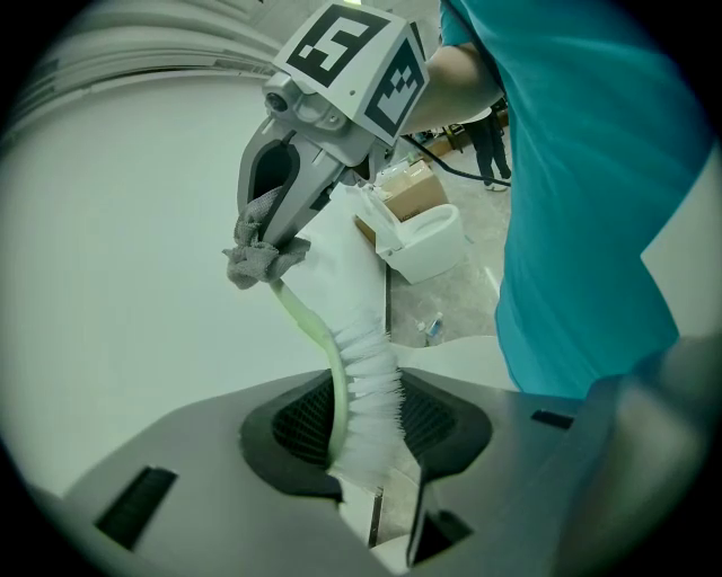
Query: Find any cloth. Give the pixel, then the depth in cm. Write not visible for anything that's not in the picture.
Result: (262, 260), 12.1 cm
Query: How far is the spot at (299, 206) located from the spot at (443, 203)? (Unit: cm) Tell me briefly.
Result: approx 156.1 cm
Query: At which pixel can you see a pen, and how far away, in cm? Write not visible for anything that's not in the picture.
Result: not visible
